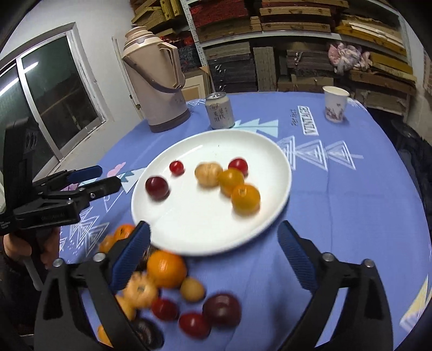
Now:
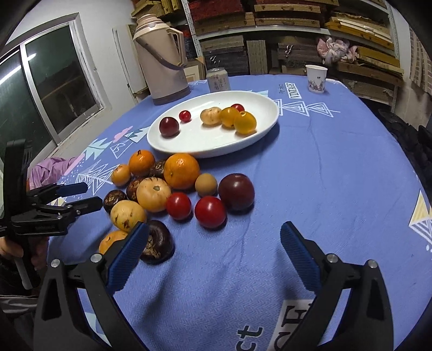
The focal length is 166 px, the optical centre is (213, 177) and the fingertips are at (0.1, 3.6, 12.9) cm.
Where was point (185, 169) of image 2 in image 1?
[167, 275]
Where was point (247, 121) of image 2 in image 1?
[248, 201]
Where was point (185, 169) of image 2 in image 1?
[168, 274]
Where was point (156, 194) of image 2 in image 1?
[141, 298]
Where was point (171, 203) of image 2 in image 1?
[156, 310]
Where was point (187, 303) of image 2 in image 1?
out of view
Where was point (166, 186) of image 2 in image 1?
[151, 286]
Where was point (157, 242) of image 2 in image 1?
[147, 341]
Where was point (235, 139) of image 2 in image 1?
[233, 224]
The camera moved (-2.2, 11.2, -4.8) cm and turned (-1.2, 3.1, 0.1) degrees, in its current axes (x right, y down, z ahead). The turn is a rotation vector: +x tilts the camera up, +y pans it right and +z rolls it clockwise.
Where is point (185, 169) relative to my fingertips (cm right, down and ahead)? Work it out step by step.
Same point in image 1: (167, 275)
Lens distortion: too large to triangulate
Depth ≈ 19.4 cm
Right of the camera = (x - centre x) * depth / focal length = (185 - 213) * 19.4 / 166 = -3.3 cm
Down from the camera = (y - centre y) * depth / focal length = (169 - 177) * 19.4 / 166 = -0.9 cm
Offset = (right, down, depth) - fingertips = (-3.3, -0.9, 19.4) - (0.1, 3.6, 12.9) = (-3.4, -4.5, 6.5) cm
Between the fingers? no
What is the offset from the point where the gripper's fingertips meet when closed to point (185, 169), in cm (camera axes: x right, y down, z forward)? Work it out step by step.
Same point in image 1: (168, 274)
Lens distortion: too large to triangulate
Depth ≈ 19.4 cm
Right of the camera = (x - centre x) * depth / focal length = (185 - 213) * 19.4 / 166 = -3.3 cm
Down from the camera = (y - centre y) * depth / focal length = (169 - 177) * 19.4 / 166 = -0.9 cm
Offset = (right, down, depth) - fingertips = (-3.3, -0.9, 19.4) - (0.1, 3.6, 12.9) = (-3.4, -4.5, 6.5) cm
Between the fingers? no
